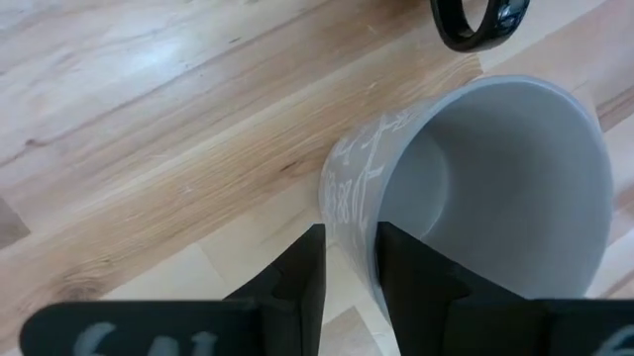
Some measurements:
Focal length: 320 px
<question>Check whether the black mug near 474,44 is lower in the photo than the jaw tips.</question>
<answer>no</answer>
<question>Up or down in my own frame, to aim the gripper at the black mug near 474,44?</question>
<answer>up</answer>
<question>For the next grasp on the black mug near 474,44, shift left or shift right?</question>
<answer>right</answer>
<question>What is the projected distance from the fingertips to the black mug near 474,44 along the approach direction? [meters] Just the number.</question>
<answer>0.071</answer>
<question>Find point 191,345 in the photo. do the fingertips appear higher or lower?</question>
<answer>higher</answer>
